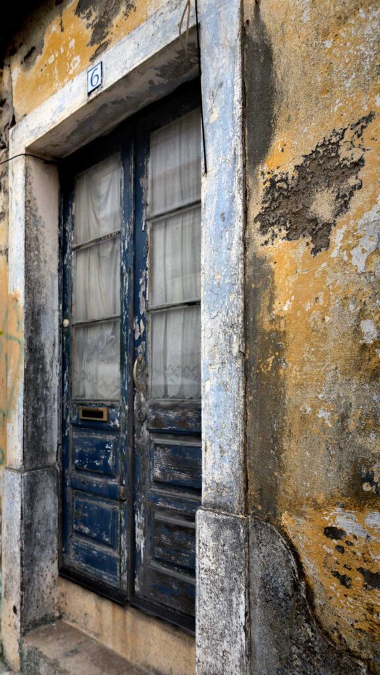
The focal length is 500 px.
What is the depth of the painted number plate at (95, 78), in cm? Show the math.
Endpoints: (101, 61), (88, 95)
Real size ≈ 19.2 cm
Apparent size = √((101 - 88)² + (95 - 61)²) = 36 px
Distance from the camera = focal length · real size / apparent size = 500 · 19.2 / 36 = 266.7 cm
